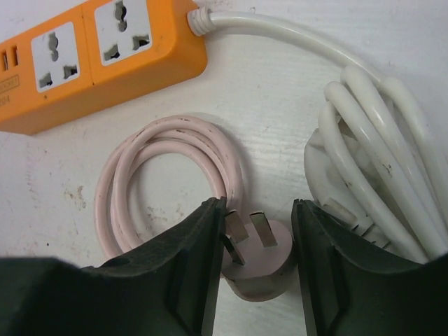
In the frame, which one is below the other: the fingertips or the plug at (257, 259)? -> the plug at (257, 259)
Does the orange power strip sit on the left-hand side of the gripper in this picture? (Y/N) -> Y
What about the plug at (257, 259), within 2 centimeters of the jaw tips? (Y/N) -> N
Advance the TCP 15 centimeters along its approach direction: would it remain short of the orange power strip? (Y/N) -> N
